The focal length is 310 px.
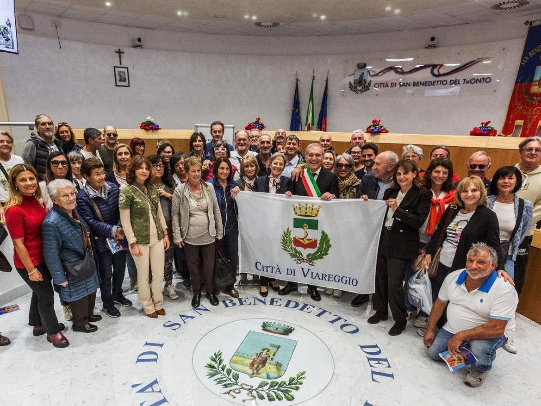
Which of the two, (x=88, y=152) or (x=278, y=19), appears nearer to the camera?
(x=88, y=152)

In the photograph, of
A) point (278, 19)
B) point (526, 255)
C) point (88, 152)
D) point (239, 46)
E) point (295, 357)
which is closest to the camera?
point (295, 357)

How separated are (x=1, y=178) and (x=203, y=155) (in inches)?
91.1

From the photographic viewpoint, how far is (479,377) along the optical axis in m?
2.53

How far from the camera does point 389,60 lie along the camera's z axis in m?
9.09

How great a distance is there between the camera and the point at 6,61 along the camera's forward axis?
7045 millimetres

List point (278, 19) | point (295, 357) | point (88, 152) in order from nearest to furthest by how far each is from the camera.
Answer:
point (295, 357) < point (88, 152) < point (278, 19)

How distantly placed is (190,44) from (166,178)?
7.51 meters

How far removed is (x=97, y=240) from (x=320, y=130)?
8.34 metres

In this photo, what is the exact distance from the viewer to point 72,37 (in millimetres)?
7817

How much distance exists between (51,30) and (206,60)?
4.11 metres

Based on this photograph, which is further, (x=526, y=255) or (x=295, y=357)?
(x=526, y=255)

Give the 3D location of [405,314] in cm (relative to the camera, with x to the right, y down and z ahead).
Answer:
(128, 106, 310)

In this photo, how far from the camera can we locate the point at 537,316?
3450mm

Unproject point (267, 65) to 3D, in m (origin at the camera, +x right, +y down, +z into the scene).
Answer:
(-0.13, -4.38, 9.92)

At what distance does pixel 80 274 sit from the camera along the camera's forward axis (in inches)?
99.5

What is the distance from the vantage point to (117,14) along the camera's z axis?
7325 millimetres

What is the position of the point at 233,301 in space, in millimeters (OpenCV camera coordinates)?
(-437, 1124, 3526)

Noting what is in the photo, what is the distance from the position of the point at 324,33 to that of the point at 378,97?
2495 millimetres

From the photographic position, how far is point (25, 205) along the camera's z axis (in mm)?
2308

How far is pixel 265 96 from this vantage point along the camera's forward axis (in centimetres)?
1021

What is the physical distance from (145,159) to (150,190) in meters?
0.31

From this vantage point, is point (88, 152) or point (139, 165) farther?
point (88, 152)
